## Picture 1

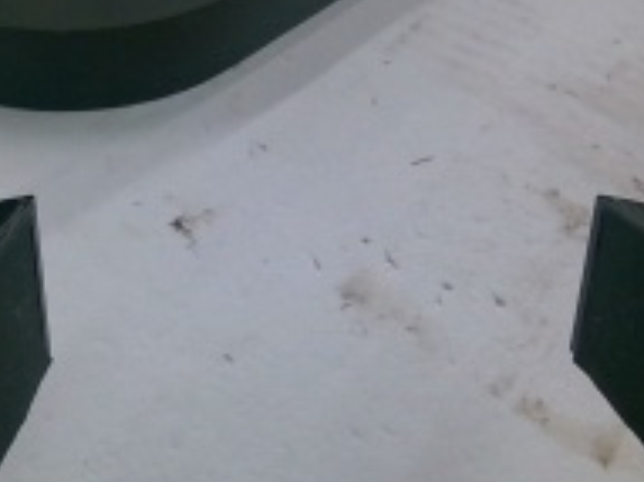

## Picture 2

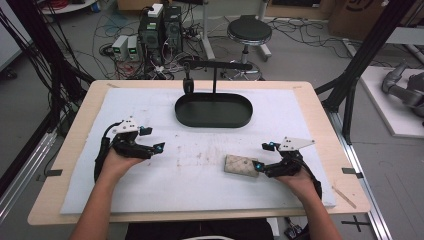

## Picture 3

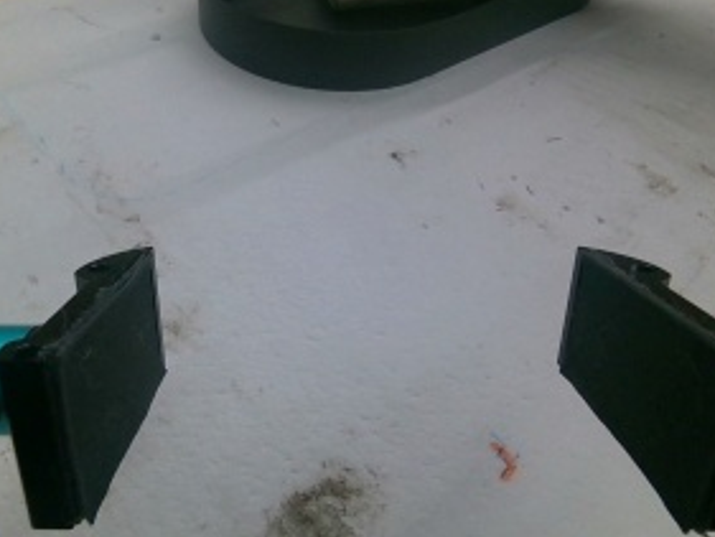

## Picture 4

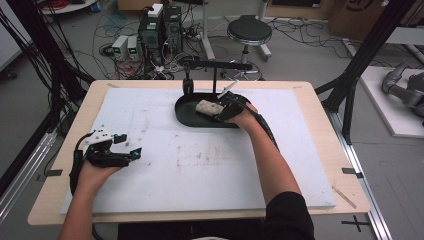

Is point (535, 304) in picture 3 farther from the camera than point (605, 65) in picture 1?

No

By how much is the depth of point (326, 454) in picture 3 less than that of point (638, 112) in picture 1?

119 mm

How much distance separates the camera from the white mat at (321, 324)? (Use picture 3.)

182 mm

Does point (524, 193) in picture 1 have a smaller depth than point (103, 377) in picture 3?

No

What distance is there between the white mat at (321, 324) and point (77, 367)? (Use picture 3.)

114 mm

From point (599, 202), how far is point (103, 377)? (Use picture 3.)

221 mm

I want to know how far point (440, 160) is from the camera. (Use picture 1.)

238 mm

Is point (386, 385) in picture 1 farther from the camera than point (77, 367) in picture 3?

Yes

